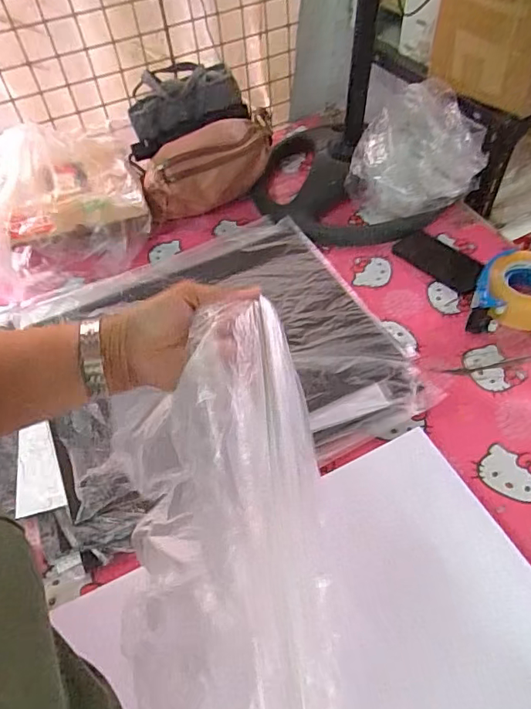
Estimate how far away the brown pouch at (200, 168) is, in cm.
99.3
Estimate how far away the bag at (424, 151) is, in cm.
89.8
